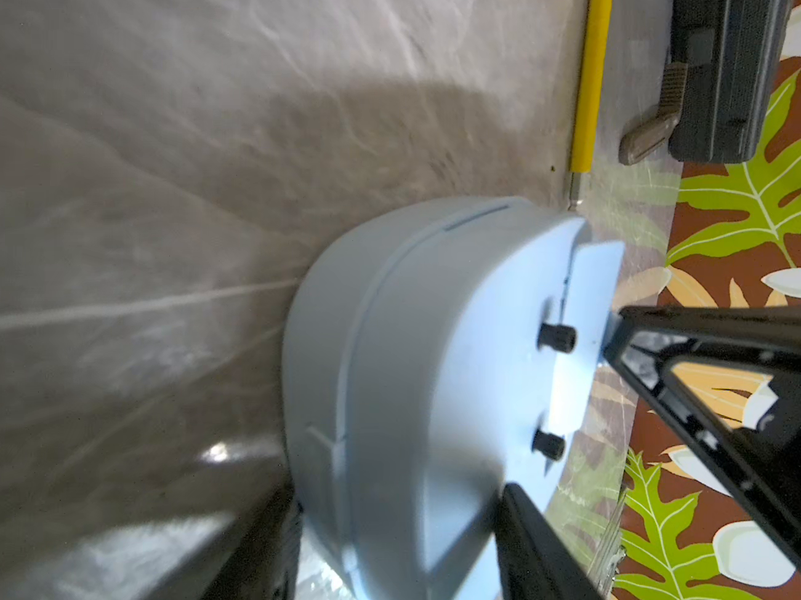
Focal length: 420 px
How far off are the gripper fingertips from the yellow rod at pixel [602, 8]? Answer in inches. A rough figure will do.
About 8 in.
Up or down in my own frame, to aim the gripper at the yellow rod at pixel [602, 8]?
Up.
